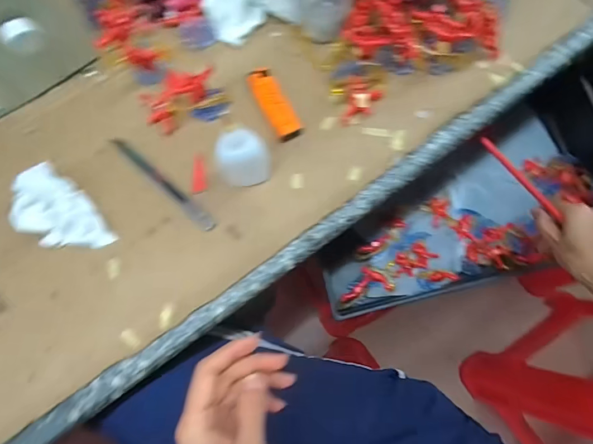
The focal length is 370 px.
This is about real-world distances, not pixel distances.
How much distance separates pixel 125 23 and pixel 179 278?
0.883ft

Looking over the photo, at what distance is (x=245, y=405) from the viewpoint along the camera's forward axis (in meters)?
0.263

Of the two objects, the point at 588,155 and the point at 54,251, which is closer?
the point at 54,251

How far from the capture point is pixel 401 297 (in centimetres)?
55.1

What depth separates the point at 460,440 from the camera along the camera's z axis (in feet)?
1.201

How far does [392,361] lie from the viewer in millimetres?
1024

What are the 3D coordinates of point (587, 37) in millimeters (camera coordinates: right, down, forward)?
(320, -204, 409)

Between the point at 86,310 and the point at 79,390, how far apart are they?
66 millimetres

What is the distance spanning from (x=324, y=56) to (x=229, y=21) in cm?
10.7

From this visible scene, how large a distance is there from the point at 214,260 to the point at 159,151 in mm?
121

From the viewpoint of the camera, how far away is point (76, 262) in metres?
0.340

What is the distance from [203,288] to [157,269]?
0.152 ft

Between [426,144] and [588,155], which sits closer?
[426,144]

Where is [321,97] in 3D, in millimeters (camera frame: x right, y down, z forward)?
(25, -126, 374)

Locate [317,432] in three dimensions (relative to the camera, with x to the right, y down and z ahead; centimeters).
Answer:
(2.3, 22.4, 39.5)

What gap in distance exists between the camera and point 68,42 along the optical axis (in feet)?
1.274

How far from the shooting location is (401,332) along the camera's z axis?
1.031m

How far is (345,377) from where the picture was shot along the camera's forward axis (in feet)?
1.443

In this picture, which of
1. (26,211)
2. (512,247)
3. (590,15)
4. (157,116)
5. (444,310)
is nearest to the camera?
(26,211)

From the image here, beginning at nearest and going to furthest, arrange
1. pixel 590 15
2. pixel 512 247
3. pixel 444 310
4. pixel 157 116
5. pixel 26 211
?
1. pixel 26 211
2. pixel 157 116
3. pixel 590 15
4. pixel 512 247
5. pixel 444 310

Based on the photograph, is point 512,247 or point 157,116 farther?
point 512,247

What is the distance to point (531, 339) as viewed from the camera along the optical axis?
2.876 feet

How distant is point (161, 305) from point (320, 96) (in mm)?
251
